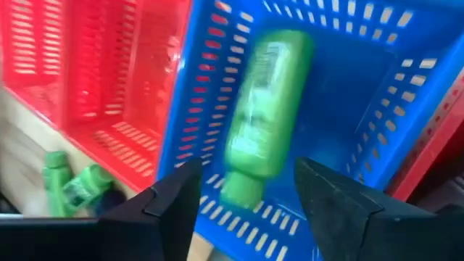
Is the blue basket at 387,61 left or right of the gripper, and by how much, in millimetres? Approximately 77 mm right.
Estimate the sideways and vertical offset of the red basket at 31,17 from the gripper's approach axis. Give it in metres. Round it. Go 0.22 m left and 0.08 m up.
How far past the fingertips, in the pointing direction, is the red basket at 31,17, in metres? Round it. 0.17 m.
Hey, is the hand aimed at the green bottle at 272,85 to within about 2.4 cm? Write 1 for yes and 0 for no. 0
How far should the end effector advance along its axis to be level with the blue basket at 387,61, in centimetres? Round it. 4 cm ahead.
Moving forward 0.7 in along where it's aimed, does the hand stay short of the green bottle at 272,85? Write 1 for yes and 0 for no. 1
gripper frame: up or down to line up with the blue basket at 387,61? Move up.
